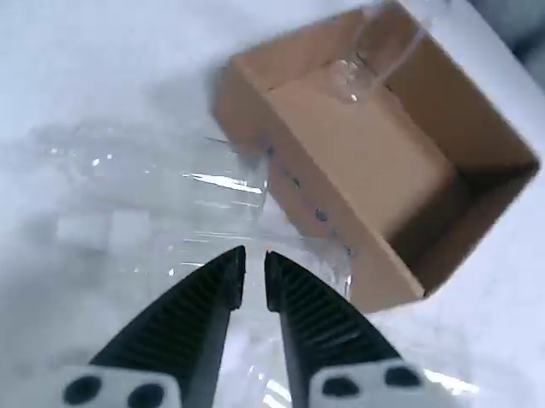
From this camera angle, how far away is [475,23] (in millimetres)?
435

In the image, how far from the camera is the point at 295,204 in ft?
0.79

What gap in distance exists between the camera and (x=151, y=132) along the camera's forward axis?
0.24 m

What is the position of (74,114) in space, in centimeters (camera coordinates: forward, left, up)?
(23.1, 11.6, 5.3)

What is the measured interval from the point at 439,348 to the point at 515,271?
4.32 inches

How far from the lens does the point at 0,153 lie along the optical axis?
0.21 metres

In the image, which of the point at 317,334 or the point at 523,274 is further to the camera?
the point at 523,274

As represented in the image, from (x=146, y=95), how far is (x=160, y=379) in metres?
0.21

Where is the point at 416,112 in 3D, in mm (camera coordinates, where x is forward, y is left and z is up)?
(313, -117, 75)

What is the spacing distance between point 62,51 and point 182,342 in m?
0.23

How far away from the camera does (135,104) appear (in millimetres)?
246

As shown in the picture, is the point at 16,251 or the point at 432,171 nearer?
the point at 16,251

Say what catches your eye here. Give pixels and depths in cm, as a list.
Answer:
- cardboard box [478, 162]: 29.7 cm

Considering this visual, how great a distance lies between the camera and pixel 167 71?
26.3 cm

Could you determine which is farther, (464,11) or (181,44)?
(464,11)

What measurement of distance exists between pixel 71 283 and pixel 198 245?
0.07 m

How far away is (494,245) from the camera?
308 mm

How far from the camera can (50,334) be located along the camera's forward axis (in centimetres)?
18.8
